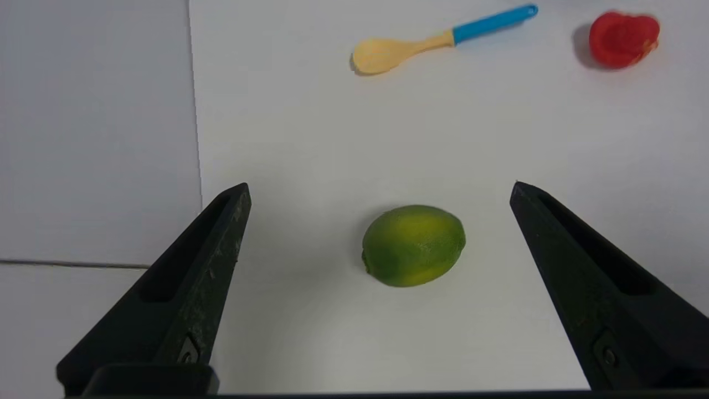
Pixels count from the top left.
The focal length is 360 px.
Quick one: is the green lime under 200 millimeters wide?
yes
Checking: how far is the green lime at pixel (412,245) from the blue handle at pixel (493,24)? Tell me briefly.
Estimated: 227 millimeters.
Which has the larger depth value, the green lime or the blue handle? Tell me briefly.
The blue handle is the farther one.
